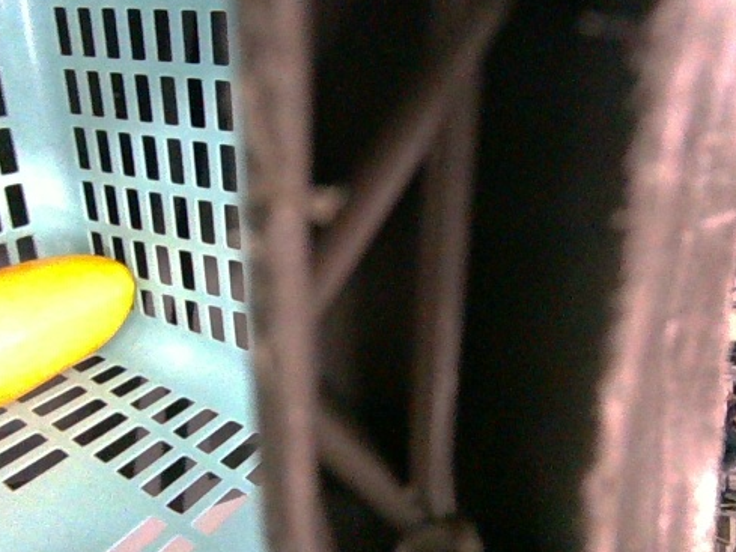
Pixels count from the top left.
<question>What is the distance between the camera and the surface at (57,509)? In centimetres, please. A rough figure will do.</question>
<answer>25 centimetres</answer>
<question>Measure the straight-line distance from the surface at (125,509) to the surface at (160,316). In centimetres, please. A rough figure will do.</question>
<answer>10 centimetres</answer>
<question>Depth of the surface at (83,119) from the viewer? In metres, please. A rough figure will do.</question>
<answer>0.30 metres</answer>
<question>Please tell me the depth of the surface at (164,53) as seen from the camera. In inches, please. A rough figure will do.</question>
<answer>11 inches</answer>
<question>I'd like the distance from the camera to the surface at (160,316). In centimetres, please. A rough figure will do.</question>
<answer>32 centimetres</answer>
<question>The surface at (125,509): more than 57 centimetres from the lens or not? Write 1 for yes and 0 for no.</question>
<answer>0</answer>
